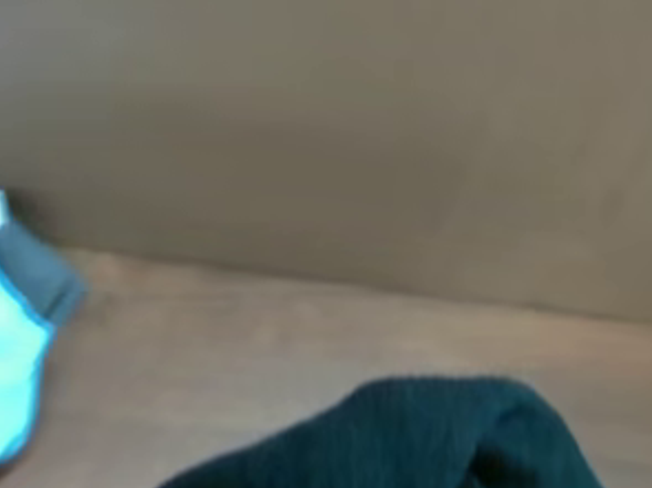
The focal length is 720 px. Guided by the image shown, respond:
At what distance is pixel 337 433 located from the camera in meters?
0.09

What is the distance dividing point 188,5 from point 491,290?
1.369 feet

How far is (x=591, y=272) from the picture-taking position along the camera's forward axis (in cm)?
70.1

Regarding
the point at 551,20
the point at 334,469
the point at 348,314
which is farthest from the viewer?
the point at 348,314

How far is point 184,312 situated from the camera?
698 millimetres

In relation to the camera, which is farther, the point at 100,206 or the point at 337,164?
the point at 100,206

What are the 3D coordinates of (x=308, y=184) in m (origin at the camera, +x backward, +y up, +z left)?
(-0.622, 0.052, 0.014)

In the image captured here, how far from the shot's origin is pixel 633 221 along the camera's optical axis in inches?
25.07

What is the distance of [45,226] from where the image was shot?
69.4cm

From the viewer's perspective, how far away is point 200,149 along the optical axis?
0.60m

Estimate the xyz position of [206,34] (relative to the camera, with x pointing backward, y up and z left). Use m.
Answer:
(-0.506, 0.148, 0.083)

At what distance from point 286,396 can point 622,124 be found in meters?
0.37

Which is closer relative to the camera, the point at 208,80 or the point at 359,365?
the point at 208,80

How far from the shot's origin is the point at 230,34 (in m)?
0.50

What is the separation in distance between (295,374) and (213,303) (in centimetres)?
10.7

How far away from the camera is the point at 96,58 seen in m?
0.53

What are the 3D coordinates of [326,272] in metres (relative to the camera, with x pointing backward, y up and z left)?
(-0.723, -0.028, -0.002)

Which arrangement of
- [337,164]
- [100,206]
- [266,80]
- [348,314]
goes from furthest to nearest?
[348,314], [100,206], [337,164], [266,80]

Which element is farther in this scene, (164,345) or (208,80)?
(164,345)

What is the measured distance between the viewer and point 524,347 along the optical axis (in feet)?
2.40

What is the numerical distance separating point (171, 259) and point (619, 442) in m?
0.47

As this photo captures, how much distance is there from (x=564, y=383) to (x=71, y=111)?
52.0cm

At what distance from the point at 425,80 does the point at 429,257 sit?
218mm
